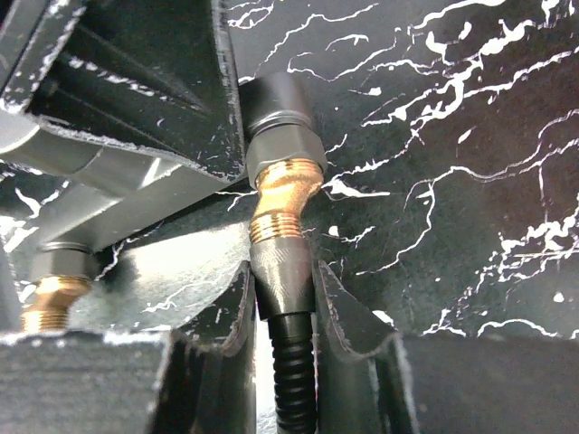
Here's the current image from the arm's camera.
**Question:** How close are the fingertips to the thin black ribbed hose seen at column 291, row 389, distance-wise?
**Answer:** About 5.2 cm

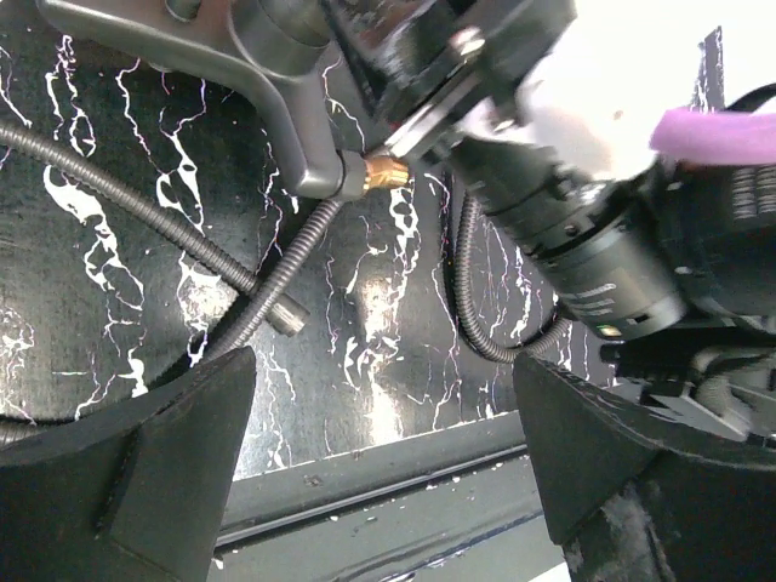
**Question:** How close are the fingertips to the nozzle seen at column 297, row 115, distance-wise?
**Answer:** About 14.2 cm

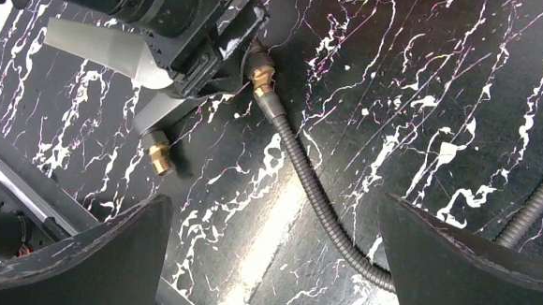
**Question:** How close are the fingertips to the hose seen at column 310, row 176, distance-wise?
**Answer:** About 20.6 cm

